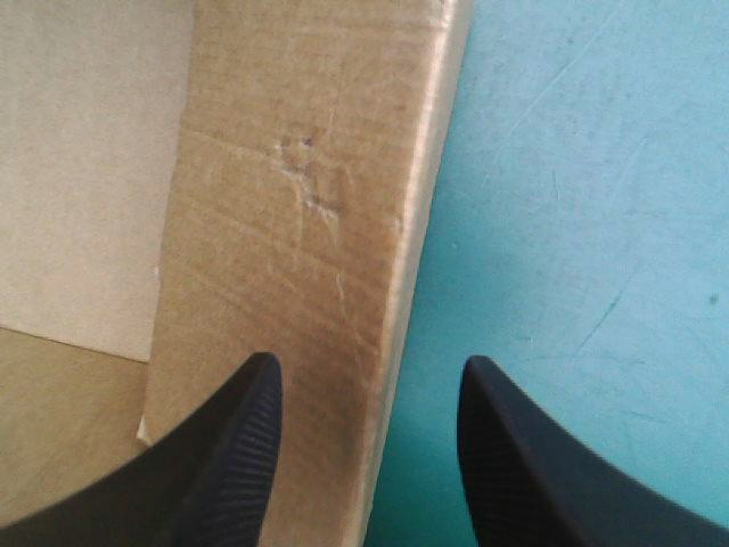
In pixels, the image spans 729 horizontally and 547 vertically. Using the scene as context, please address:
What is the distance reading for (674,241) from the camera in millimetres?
225

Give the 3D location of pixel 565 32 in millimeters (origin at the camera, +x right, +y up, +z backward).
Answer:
(80, 85, -224)

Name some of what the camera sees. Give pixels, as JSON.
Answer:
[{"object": "cover", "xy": [296, 228]}, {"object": "box", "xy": [296, 172]}]

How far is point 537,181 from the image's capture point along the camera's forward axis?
23.0 centimetres

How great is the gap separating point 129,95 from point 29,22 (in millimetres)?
57

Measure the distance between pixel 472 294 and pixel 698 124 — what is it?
109 millimetres

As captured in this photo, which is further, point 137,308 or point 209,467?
point 137,308

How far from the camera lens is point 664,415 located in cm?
23.1

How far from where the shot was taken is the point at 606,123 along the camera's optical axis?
225mm

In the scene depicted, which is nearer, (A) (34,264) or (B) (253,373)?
(B) (253,373)

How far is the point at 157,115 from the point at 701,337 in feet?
0.803

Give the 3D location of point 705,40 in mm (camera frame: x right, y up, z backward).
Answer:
(131, 79, -217)

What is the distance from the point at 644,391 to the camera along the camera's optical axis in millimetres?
231

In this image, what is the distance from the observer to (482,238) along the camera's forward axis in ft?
0.772

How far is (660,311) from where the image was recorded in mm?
228

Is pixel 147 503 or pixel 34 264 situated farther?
pixel 34 264

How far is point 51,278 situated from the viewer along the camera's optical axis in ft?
0.870

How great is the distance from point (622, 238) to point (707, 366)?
61mm
